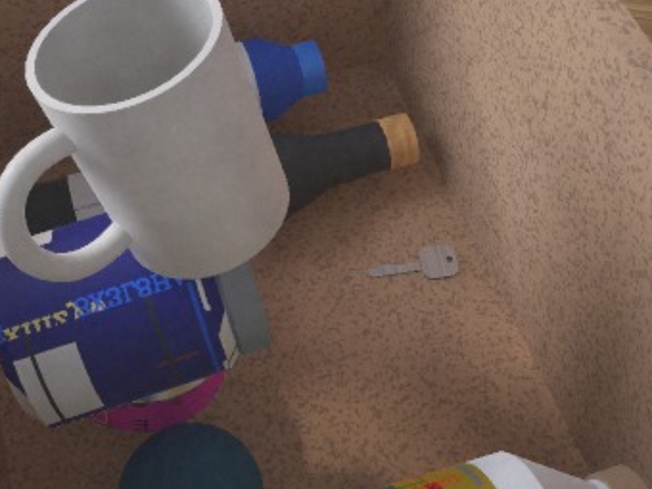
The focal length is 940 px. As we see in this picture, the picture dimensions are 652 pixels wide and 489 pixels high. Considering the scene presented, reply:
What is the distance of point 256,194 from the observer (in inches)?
12.97

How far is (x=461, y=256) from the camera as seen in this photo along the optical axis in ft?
1.766

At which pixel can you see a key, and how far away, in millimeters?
(424,263), 532 millimeters

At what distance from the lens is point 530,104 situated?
416 mm

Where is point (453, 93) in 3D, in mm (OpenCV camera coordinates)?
(69, -82, 505)

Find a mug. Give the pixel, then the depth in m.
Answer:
[154,148], 0.291 m

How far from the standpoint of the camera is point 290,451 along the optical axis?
1.575 ft

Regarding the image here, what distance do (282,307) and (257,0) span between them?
17.5 centimetres

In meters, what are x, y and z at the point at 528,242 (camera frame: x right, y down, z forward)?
(0.101, -0.001, 0.466)

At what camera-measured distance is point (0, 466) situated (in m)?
0.458

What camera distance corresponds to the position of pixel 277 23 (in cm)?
55.0

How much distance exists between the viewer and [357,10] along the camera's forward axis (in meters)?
0.563

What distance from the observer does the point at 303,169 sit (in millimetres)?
510
